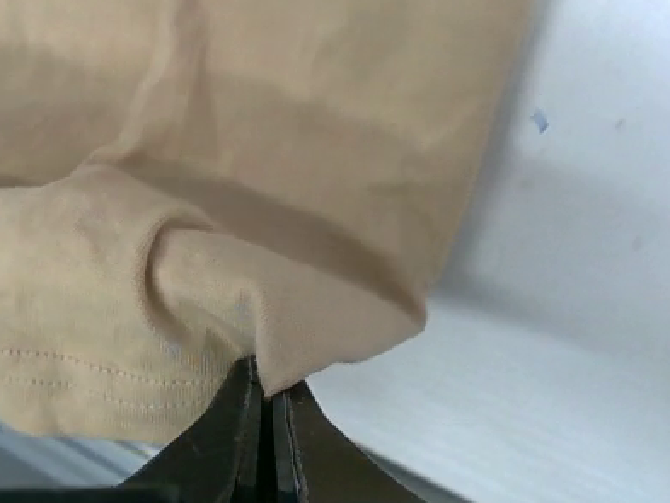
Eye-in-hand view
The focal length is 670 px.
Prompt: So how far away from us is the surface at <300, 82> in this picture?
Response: 20 cm

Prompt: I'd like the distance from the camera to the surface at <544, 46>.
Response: 18 cm

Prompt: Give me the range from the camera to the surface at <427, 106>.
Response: 19 cm

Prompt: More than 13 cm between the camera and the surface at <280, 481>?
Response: no

